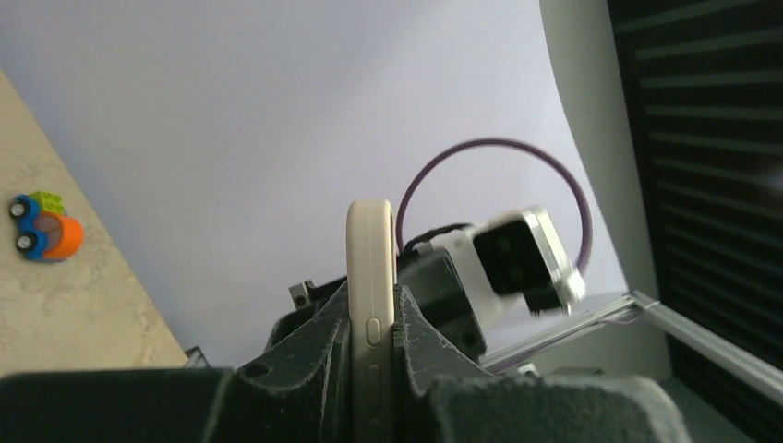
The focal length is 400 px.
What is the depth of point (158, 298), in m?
0.769
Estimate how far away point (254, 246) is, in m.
0.774
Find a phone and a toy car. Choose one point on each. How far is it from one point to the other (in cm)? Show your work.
Phone: at (370, 251), depth ≈ 10.9 cm
Toy car: at (50, 237), depth ≈ 52.8 cm
Difference across the image ≈ 46.1 cm
Depth difference = 52.8 - 10.9 = 41.9 cm
Total distance = √(difference across the image² + depth difference²) = √(46.1² + 41.9²) = 62.3 cm
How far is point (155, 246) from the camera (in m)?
0.744
